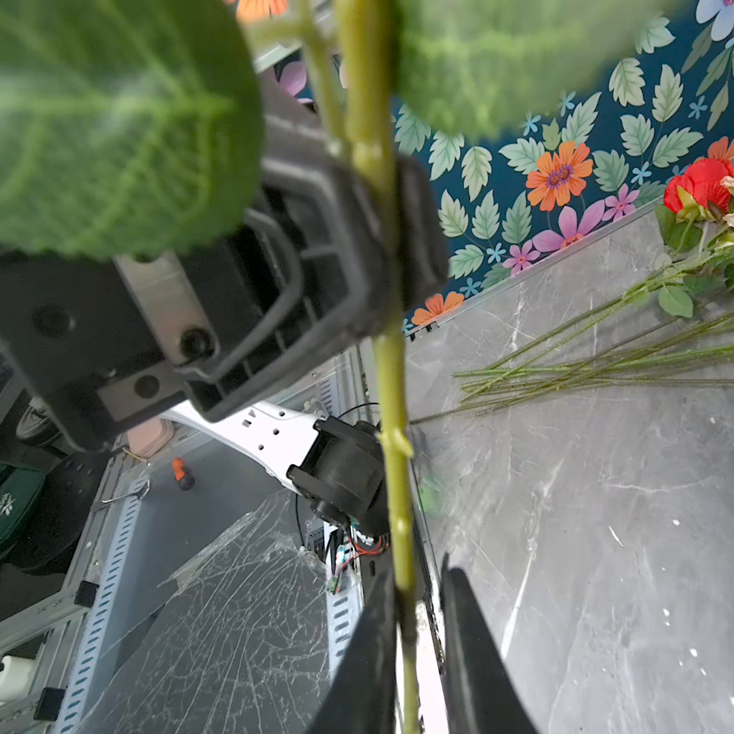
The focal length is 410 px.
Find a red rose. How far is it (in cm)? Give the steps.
Position in the image: (702, 177)
Edges: (698, 160), (699, 205)
Size in pixels = √((699 − 698)² + (205 − 160)²) = 45 px
True size ≈ 5.4 cm
Distance = focal length × true size ÷ size in pixels = 410 × 5.4 ÷ 45 = 49.2 cm
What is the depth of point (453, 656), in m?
0.067
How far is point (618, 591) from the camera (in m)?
0.351
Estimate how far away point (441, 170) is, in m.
0.585
